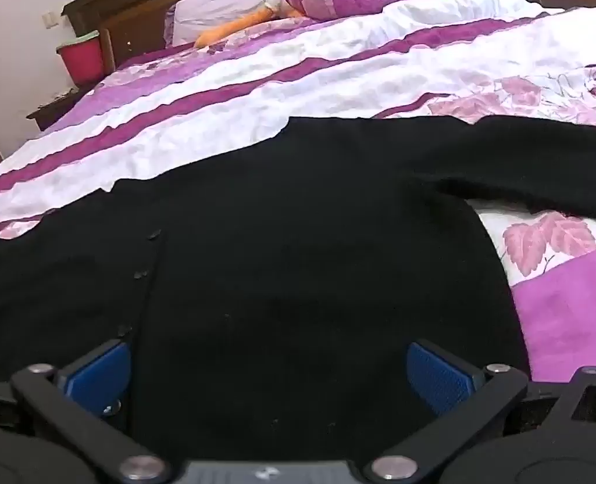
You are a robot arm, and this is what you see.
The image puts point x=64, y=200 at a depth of 518 mm.
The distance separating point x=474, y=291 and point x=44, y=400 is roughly 203 mm.
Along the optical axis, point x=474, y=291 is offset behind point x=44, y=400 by 146 mm.
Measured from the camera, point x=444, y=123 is 371 mm away.
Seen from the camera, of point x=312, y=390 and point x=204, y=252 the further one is point x=204, y=252.
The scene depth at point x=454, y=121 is 370 mm.
